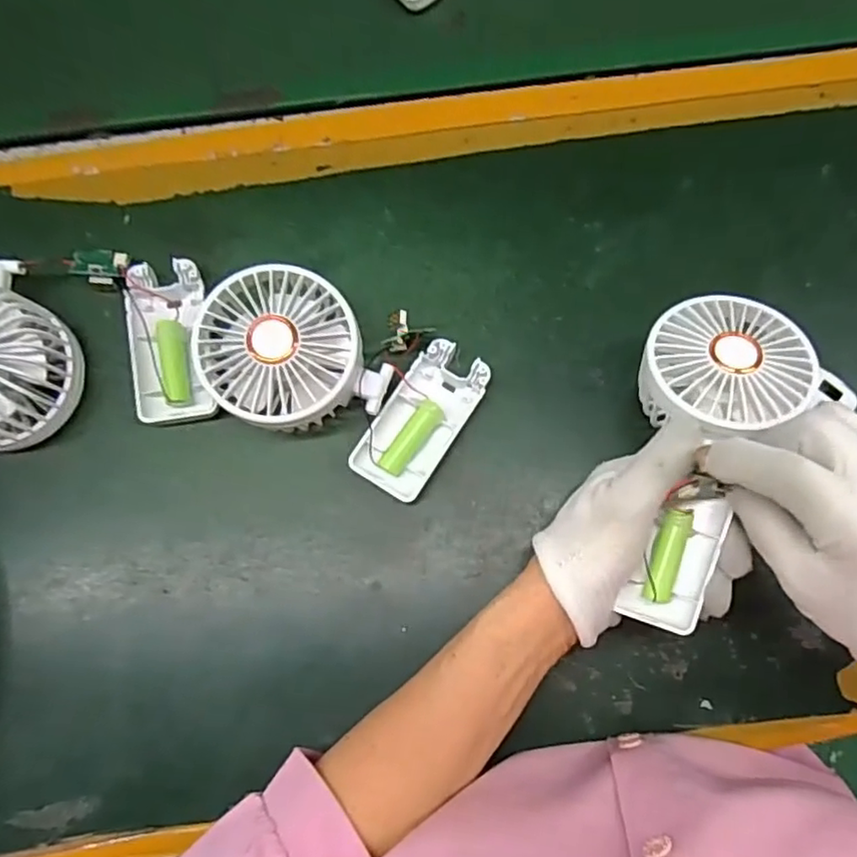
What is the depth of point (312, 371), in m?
0.336
